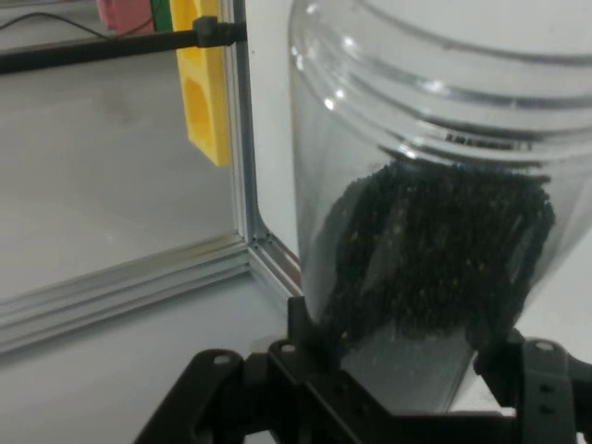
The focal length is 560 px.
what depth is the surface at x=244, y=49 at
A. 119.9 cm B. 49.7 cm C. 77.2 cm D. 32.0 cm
C
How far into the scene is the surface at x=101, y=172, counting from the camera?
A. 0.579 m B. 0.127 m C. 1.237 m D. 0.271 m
C
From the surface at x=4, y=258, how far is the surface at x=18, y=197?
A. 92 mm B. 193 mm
B
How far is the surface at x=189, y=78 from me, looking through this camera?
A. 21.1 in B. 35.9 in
B
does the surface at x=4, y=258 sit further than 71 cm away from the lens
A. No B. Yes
B
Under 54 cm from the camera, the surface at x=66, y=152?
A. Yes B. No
B
